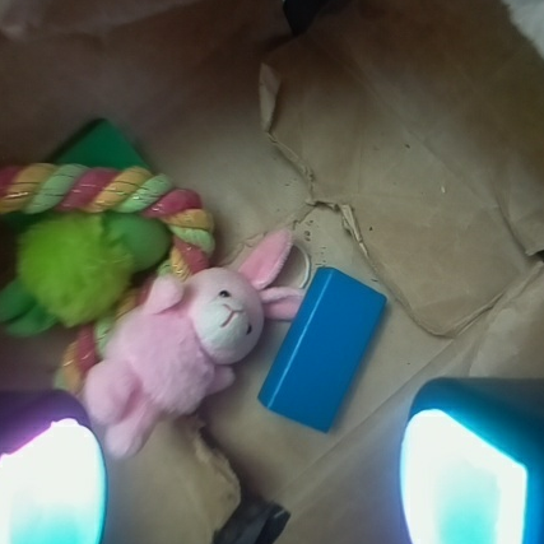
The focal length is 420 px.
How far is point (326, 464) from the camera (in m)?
0.181
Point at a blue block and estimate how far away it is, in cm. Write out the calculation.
Pixel: (315, 366)
Edges: (291, 418), (355, 280)
Span in the image = √((355 − 291)² + (418 − 280)²) = 152 px
Actual span ≈ 6.2 cm
Distance = focal length × actual span / span in the image = 420 × 6.2 / 152 = 17.1 cm
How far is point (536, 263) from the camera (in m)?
0.176
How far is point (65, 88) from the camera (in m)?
0.172
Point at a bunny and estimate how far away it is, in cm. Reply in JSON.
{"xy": [171, 352], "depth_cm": 15.4}
